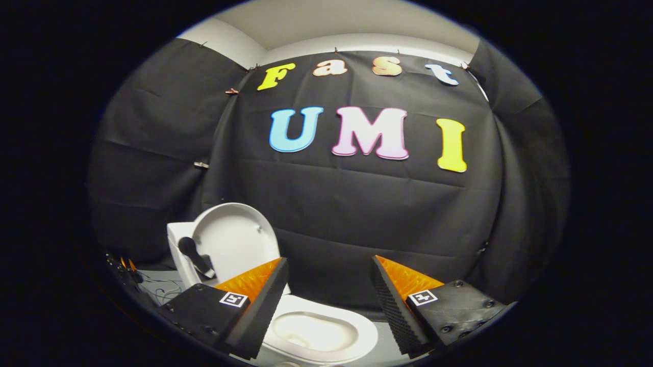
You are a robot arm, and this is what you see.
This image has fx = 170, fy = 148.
Q: Camera distance of the black cloth wall at column 357, row 214? Use m.
A: 0.713 meters
Q: Find the depth of the toilet lid at column 232, row 239. Use m.
A: 0.390 meters
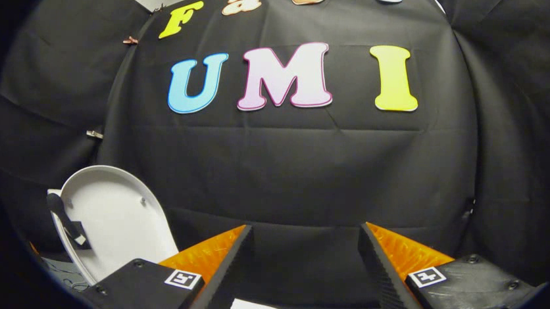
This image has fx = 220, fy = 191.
Q: Camera distance of the spot at pixel column 264, row 278? Use m.
A: 0.663 meters
Q: Find the depth of the spot at pixel column 157, row 100. Use m.
A: 0.942 meters
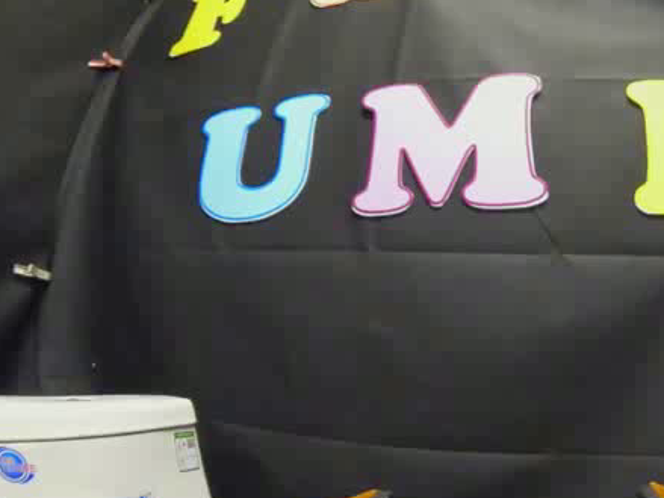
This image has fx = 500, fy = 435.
Q: Camera distance of the spot at pixel column 487, row 353? Use m.
A: 0.726 meters
Q: Find the depth of the black booth wall at column 504, row 356. Use m.
A: 0.712 meters
